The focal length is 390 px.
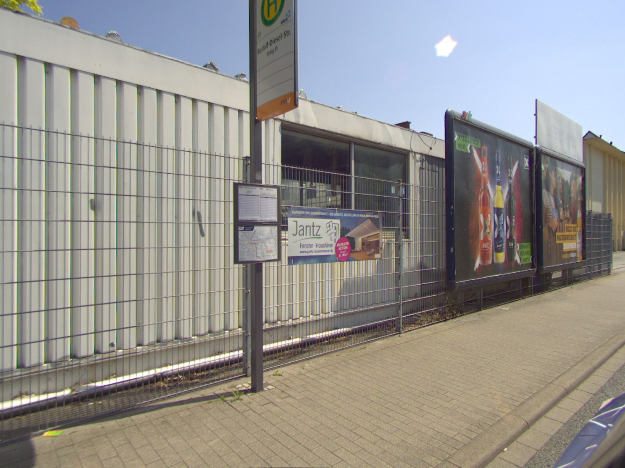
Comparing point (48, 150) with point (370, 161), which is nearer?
point (48, 150)

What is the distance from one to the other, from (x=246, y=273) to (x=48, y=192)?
205 cm

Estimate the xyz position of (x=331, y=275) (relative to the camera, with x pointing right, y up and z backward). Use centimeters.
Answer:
(26, -54, -525)

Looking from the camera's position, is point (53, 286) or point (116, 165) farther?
point (116, 165)

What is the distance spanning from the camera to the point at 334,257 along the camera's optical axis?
452cm

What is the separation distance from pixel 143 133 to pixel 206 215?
97 cm

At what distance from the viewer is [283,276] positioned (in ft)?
15.3

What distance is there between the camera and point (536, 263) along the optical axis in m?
9.53

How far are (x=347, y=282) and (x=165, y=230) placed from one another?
268cm

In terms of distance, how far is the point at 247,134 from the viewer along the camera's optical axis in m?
4.36

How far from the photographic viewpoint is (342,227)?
4.67m

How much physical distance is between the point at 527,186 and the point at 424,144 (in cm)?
311

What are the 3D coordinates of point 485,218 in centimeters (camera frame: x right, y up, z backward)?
(308, 27, -712)

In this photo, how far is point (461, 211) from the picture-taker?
653cm

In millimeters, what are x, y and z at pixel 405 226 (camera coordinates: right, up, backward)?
(1298, 102, -5532)

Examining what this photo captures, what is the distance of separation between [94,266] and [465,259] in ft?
18.1

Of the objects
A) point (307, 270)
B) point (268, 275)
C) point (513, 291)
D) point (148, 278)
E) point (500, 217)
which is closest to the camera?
point (148, 278)

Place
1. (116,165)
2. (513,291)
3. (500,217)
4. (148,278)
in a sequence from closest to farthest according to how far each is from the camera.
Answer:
(116,165) → (148,278) → (500,217) → (513,291)

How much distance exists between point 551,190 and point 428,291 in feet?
16.1

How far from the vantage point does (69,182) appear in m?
3.18

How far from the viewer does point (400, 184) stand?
5.45 metres

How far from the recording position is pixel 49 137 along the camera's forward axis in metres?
3.03
